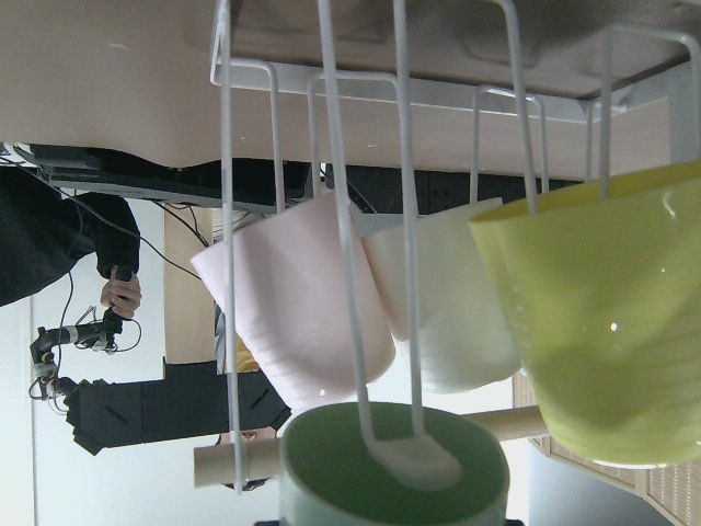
**Depth estimate for the surface at (x=285, y=284), please.**
0.196 metres from the camera.

**Depth estimate for the surface at (x=502, y=341), please.**
0.227 metres from the camera.

**Depth estimate for the surface at (x=167, y=123), please.**
0.347 metres from the camera.

**Depth estimate for the surface at (x=139, y=151), please.**
0.418 metres from the camera.

**Depth estimate for the surface at (x=552, y=43), please.**
0.230 metres from the camera.

**Depth estimate for the surface at (x=208, y=364), please.**
1.043 metres from the camera.

**Please determine how far apart the surface at (x=208, y=364) and the surface at (x=167, y=123) are.**
I get 0.776 metres.

**Would the surface at (x=576, y=47) be more than 0.1 metres from the camera in this shot? Answer yes or no.**
Yes.

